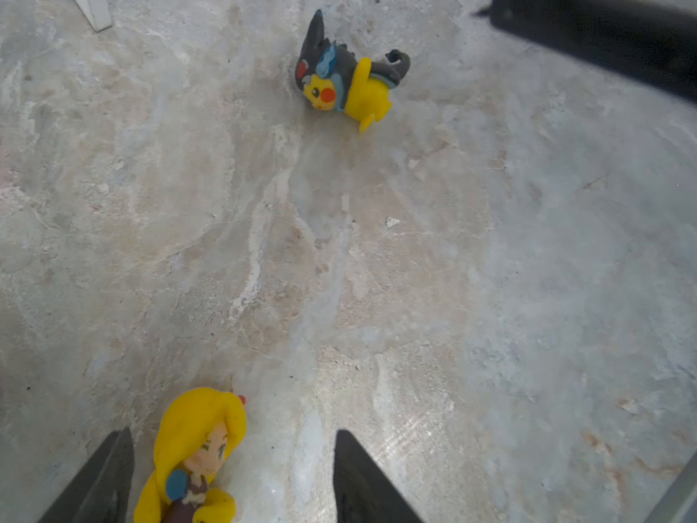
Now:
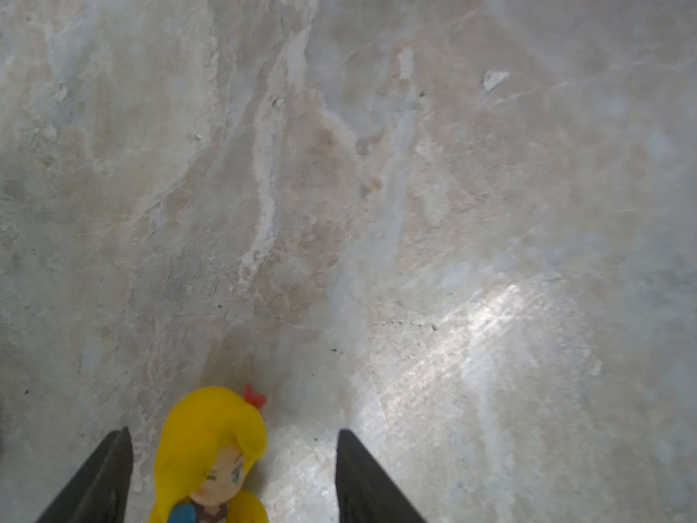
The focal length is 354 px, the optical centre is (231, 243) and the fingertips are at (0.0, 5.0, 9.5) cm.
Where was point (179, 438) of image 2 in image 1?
[187, 409]
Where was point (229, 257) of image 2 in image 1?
[224, 299]
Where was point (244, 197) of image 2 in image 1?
[240, 260]
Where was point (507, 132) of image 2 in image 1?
[399, 252]
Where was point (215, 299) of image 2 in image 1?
[209, 328]
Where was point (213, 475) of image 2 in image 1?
[206, 444]
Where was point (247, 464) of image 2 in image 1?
[228, 449]
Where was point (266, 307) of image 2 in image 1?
[246, 339]
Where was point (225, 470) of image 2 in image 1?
[215, 443]
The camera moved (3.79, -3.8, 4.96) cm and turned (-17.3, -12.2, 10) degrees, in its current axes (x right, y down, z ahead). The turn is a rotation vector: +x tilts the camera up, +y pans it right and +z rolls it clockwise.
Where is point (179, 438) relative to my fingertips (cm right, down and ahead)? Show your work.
In image 1: (187, 409)
Lens distortion: small
Corrected for the turn = (187, 409) rotated by (17.3, 12.2, -10) degrees = (282, 290)
Shift in y = 290 - 438 = -148 px
Pixels from centre = 290 - 243 = 47 px
Depth = (focal length * move down - pixels from centre * move ahead) / shift = (354 * (-3.8) - 47 * 4.96) / (-148) = (-1345.2 - 233.12) / (-148) = -1578.32 / (-148) = 10.7 cm
Right of the camera: about -1.6 cm
Down from the camera: about 5.5 cm
From the fingertips = (right, down, depth) - fingertips = (-1.6, 5.5, 10.7) - (0.0, 5.0, 9.5) = (-1.6, 0.5, 1.2) cm
Between the fingers? maybe
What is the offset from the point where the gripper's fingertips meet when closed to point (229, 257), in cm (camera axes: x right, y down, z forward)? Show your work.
In image 1: (224, 299)
Lens distortion: small
Corrected for the turn = (224, 299) rotated by (17.3, 12.2, -10) degrees = (301, 185)
Shift in x = 301 - 229 = 72 px
Pixels from centre = 301 - 231 = 70 px
Depth = (focal length * move right - pixels from centre * move ahead) / shift = (354 * 3.79 - 70 * 4.96) / 72 = (1341.66 - 347.2) / 72 = 994.46 / 72 = 13.8 cm
Right of the camera = (x - centre x) * depth / focal length = (229 - 231) * 13.8 / 354 = -0.1 cm
Down from the camera = (y - centre y) * depth / focal length = (257 - 243) * 13.8 / 354 = 0.5 cm
From the fingertips = (right, down, depth) - fingertips = (-0.1, 0.5, 13.8) - (0.0, 5.0, 9.5) = (-0.1, -4.5, 4.3) cm
Between the fingers? no
